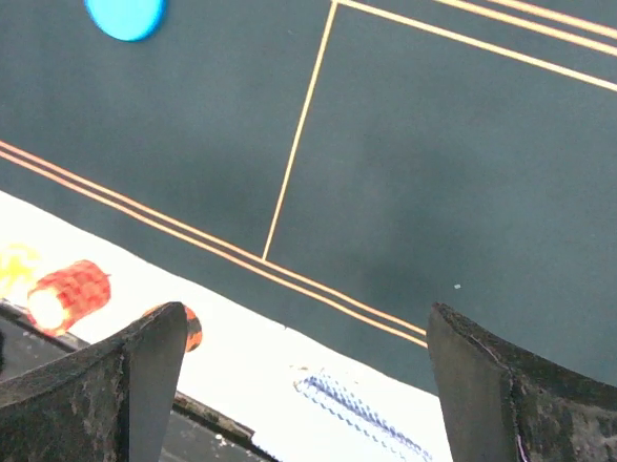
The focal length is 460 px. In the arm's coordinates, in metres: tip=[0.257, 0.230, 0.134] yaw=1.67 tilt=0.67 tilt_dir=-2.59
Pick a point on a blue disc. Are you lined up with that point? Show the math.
Blue disc: pixel (134, 21)
Where the gripper would land if it went straight down: (383, 234)
Gap right in the picture ≈ -0.141 m
Gap up in the picture ≈ 0.116 m
Picture right, in the arm's axes = (cos(yaw), sin(yaw)) = (cos(1.67), sin(1.67)) = (-0.099, 0.995)
Picture up, in the arm's axes = (-sin(yaw), cos(yaw)) = (-0.995, -0.099)
Move = gap right × picture right + gap up × picture up = -0.141 × (-0.099, 0.995) + 0.116 × (-0.995, -0.099) = (-0.101, -0.152) m
Goal = tip + move = (0.257, 0.230) + (-0.101, -0.152) = (0.156, 0.078) m
Distance to move = √((-0.101)² + (-0.152)²) = 0.182 m
Lined up (within 0.02 m)? 0.182 ≥ 0.02, so no
